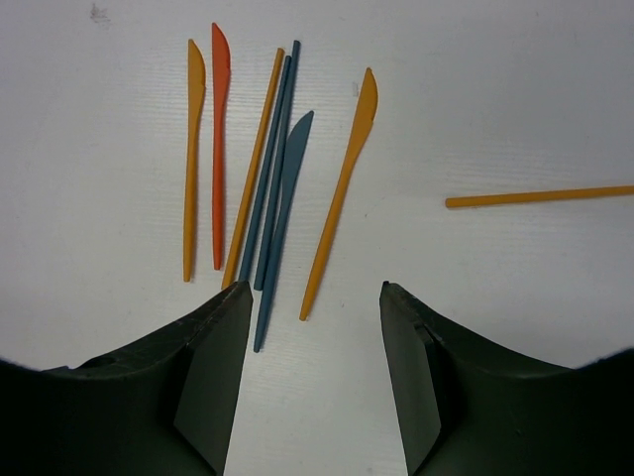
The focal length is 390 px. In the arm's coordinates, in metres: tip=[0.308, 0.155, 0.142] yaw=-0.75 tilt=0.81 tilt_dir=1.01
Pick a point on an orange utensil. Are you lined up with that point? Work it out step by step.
Orange utensil: at (221, 57)
Spot straight below the gripper: (354, 252)
Gap right in the picture ~ -0.100 m
Gap up in the picture ~ 0.147 m
Picture right, in the arm's axes = (cos(yaw), sin(yaw)) = (cos(-0.75), sin(-0.75)) = (0.732, -0.682)
Picture up, in the arm's axes = (-sin(yaw), cos(yaw)) = (0.682, 0.732)
Move = gap right * picture right + gap up * picture up = -0.100 * (0.732, -0.682) + 0.147 * (0.682, 0.732) = (0.027, 0.176) m
Target = tip + move = (0.308, 0.155) + (0.027, 0.176) = (0.335, 0.331) m
Distance to move = sqrt(0.027**2 + 0.176**2) = 0.178 m
Lined up (within 0.02 m)? 0.178 >= 0.02, so no
